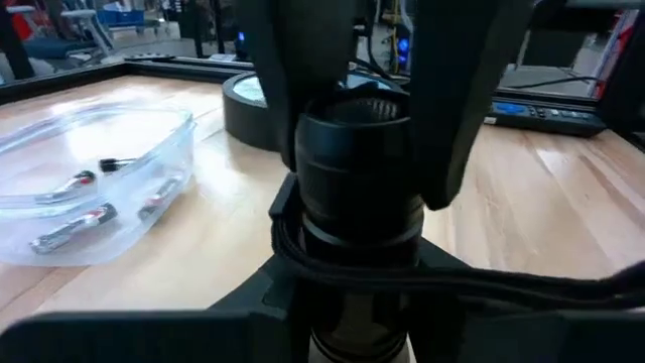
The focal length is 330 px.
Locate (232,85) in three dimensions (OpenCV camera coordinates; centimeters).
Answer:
(-10.0, -10.7, 34.8)

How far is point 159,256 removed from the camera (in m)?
0.178

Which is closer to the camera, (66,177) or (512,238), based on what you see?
(512,238)

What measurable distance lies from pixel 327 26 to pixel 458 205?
198mm

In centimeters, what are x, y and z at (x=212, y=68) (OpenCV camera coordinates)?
(-18.7, -19.3, 53.6)

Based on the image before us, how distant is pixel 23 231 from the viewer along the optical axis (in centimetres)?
17.1

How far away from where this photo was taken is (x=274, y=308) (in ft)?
0.191

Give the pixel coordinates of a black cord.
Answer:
[484, 280]

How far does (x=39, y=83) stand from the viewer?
43.1 centimetres

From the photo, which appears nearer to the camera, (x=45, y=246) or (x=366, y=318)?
(x=366, y=318)

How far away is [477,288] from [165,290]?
14.8 centimetres

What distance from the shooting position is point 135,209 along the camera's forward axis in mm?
205

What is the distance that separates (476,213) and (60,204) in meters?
0.244

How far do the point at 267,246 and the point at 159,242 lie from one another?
6.2 cm

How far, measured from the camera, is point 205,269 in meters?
0.172

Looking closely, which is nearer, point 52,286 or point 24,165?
point 52,286

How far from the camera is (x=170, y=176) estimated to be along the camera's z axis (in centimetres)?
22.9

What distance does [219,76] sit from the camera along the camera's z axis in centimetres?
51.9
